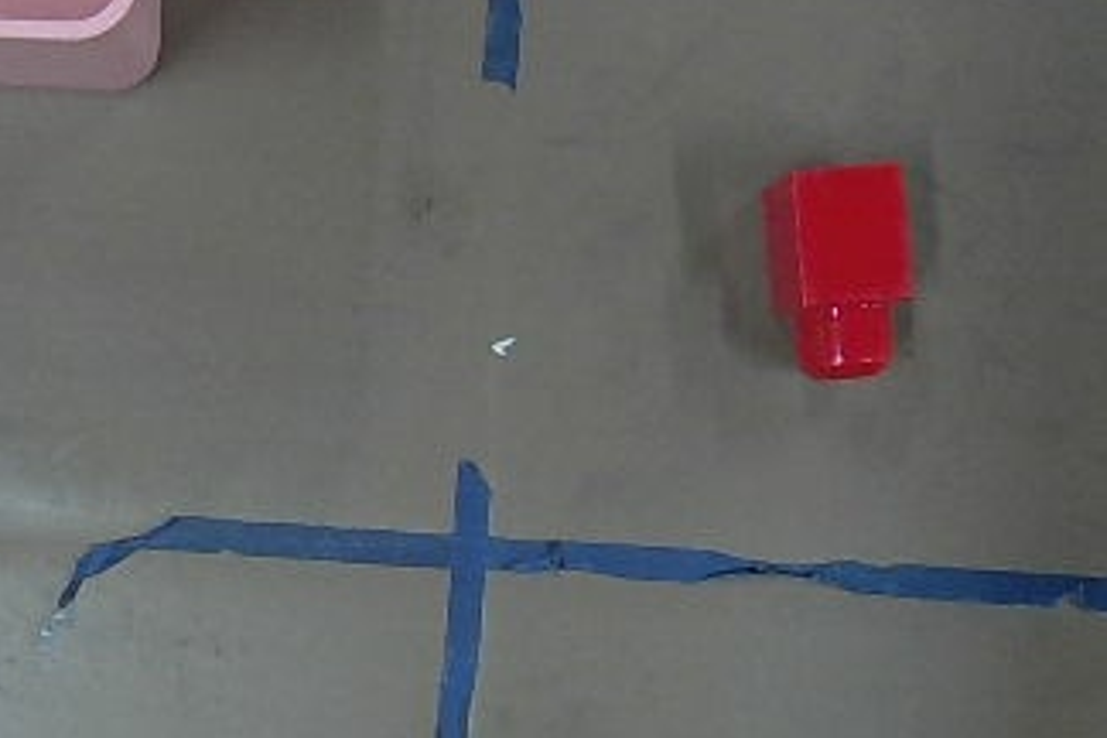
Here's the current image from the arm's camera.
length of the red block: 5.8 cm.
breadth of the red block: 3.8 cm.
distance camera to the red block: 42.7 cm.
